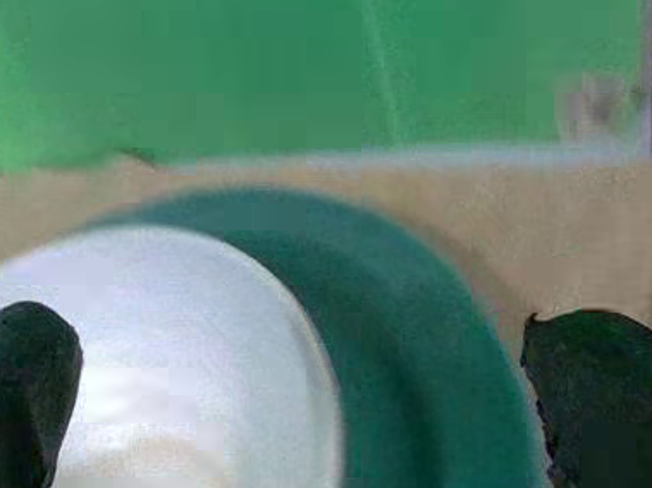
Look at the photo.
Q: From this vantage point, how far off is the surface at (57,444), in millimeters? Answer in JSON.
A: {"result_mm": 87}
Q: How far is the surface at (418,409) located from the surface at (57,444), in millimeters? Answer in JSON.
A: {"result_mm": 124}
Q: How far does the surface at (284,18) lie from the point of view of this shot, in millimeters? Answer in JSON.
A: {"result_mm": 235}
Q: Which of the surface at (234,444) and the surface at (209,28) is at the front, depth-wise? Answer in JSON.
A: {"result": "surface at (234,444)"}
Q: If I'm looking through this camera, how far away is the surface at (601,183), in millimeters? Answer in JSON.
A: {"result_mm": 239}
